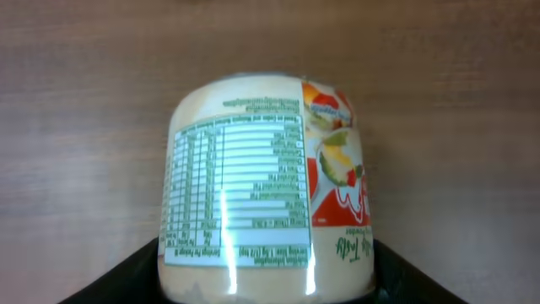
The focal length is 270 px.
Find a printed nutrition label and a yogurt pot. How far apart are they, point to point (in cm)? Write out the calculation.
Printed nutrition label: pixel (234, 203), depth ≈ 6.8 cm
Yogurt pot: pixel (267, 236), depth ≈ 6.6 cm
Difference across the image ≈ 1.1 cm
Depth difference = 6.8 - 6.6 = 0.2 cm
Distance = √(difference across the image² + depth difference²) = √(1.1² + 0.2²) = 1.1 cm
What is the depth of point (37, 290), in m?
0.124
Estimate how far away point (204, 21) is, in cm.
15.4
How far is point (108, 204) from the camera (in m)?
0.133
